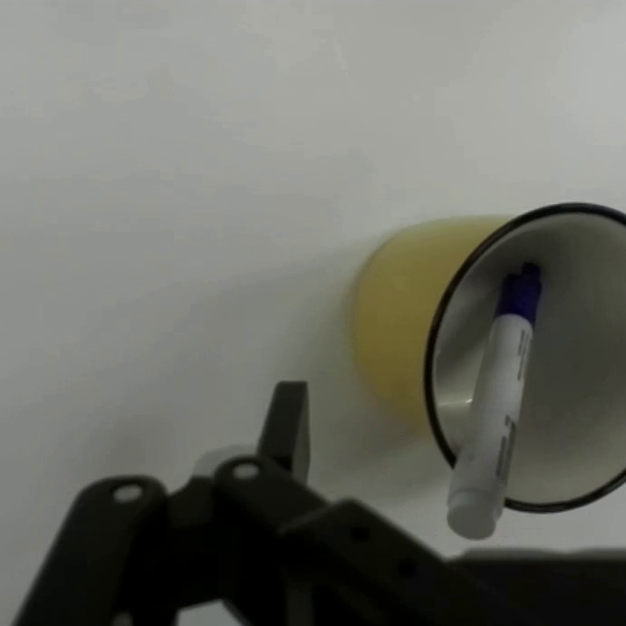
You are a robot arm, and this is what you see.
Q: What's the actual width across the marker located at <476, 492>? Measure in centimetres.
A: 1.4 cm, roughly.
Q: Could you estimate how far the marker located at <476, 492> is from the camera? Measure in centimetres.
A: Maybe 17.3 cm.
